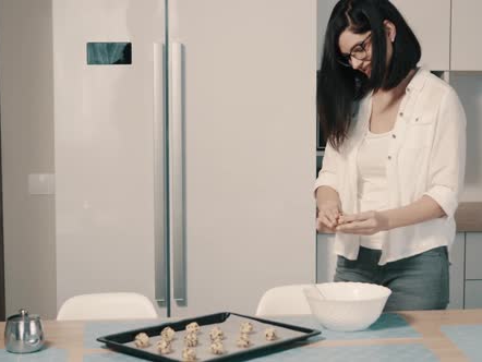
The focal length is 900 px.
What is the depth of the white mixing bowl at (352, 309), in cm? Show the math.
Edges: (304, 293), (391, 293)
True span ~ 19.4 cm
Apparent span = 391 - 304 = 87 px
Depth = focal length * true span / apparent span = 900 * 19.4 / 87 = 200.7 cm
